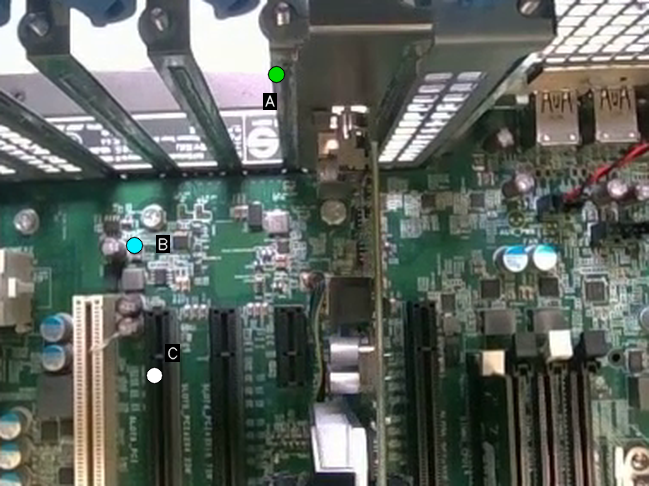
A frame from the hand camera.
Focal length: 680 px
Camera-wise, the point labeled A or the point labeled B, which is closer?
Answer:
The point labeled A is closest.
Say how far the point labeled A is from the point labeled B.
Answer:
It's about 0.111 metres.
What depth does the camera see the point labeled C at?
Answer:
Approximately 0.211 metres.
